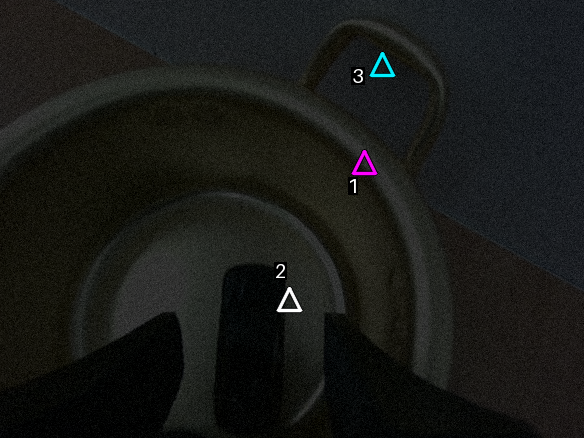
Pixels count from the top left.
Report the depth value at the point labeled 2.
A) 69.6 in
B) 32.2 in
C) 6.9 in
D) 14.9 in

C)

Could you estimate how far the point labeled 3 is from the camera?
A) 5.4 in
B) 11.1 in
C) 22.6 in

A)

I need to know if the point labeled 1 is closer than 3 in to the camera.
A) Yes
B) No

B)

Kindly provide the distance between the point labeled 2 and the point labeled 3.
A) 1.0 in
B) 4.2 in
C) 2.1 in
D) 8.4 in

B)

